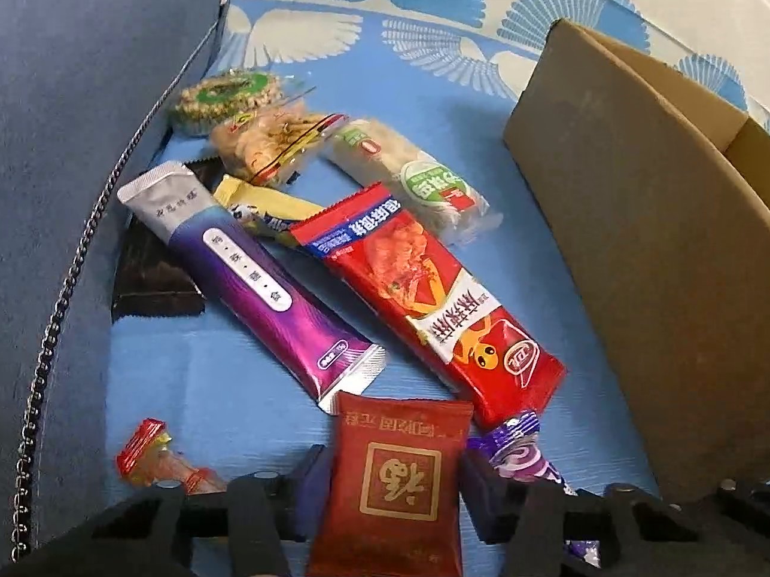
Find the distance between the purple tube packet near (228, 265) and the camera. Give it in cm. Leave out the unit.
18.2

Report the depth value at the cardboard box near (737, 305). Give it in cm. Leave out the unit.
14.9

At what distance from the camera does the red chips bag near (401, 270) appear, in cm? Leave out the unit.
19.9

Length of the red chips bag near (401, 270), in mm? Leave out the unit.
133

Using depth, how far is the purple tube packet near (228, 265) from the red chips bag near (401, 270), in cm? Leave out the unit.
7.7

